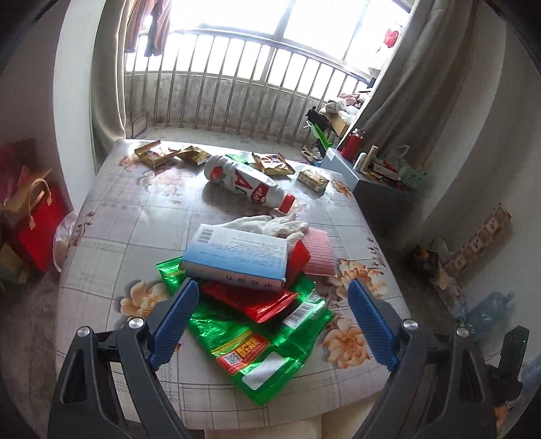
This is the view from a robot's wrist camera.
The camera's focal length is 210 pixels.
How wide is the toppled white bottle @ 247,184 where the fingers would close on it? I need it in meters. My estimate is 0.055 meters.
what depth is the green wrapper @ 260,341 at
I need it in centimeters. Its depth is about 20.4 centimeters.
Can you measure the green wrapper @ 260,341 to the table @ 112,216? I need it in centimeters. It's about 32.2 centimeters.
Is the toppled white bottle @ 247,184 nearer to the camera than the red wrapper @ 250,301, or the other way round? Going with the red wrapper.
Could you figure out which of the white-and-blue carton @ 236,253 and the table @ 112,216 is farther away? The table is deeper.
